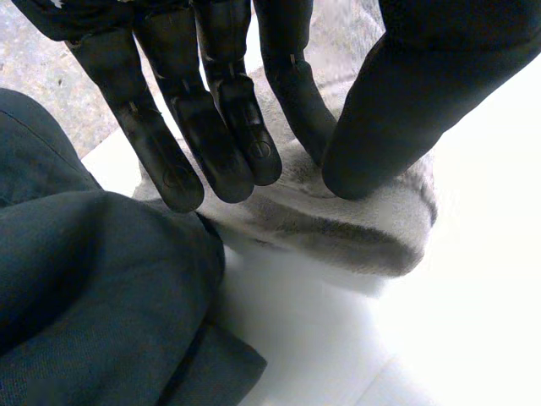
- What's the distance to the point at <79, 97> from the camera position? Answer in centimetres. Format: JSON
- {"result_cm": 50.1}
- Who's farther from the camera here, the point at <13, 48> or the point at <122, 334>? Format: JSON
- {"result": "point at <13, 48>"}
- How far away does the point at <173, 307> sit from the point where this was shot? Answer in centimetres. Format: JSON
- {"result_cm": 12.7}
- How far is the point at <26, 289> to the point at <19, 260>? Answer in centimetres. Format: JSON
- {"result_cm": 0.9}
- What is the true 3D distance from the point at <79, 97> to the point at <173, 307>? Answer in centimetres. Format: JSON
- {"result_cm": 49.5}
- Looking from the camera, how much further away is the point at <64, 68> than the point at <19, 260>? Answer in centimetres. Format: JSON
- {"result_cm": 37.8}
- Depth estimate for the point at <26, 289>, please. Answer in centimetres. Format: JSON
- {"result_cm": 9.9}
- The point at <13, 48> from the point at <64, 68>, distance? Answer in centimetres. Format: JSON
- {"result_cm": 5.9}
